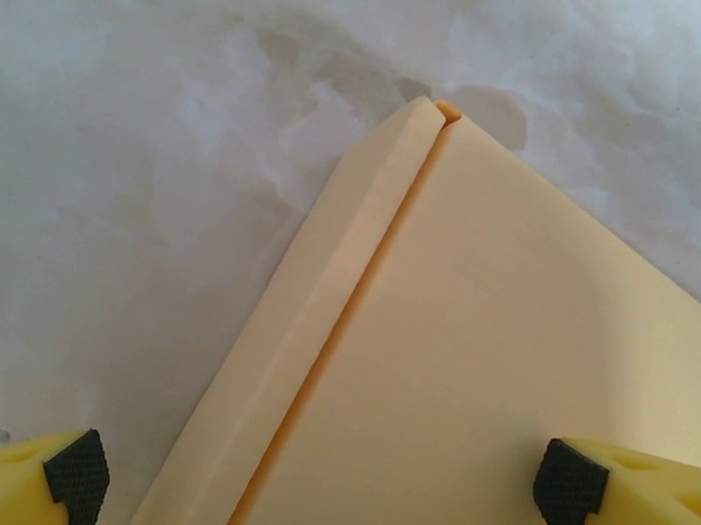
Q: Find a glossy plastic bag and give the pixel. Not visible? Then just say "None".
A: None
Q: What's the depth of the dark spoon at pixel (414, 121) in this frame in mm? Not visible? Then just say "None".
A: None
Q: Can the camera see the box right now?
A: Yep.
